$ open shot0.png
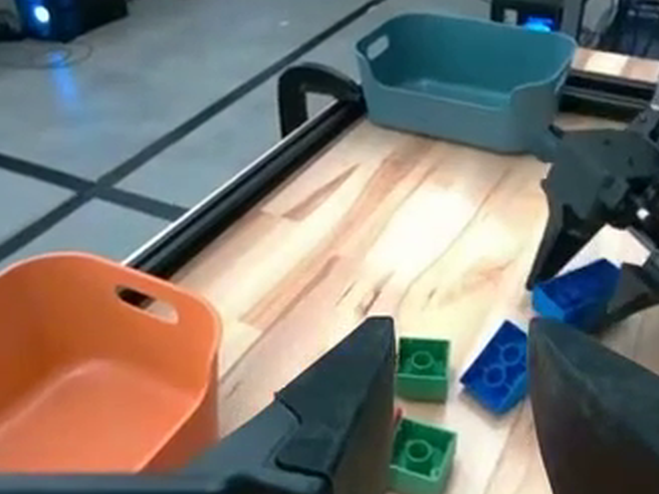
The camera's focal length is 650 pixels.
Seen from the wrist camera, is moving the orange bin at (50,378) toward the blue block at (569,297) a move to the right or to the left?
right
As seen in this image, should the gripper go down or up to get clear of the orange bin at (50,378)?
up
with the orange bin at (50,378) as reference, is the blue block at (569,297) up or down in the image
up
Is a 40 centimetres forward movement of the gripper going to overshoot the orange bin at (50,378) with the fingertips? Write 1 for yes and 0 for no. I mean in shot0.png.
1
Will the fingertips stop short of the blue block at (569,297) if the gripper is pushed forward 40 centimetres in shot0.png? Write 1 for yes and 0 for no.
0
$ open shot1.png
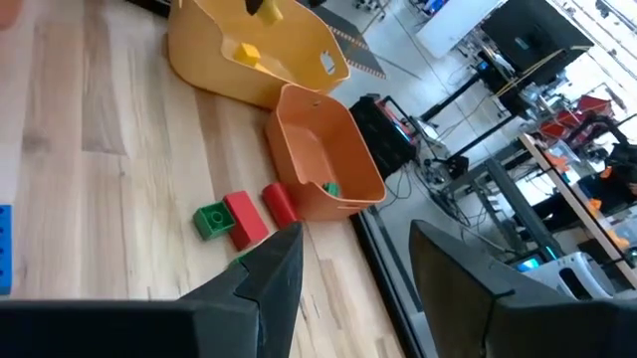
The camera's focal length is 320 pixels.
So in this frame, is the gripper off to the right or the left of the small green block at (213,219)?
right
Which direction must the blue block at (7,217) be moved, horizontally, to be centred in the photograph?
right
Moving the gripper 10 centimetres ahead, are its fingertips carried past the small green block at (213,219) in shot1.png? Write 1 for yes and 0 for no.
0
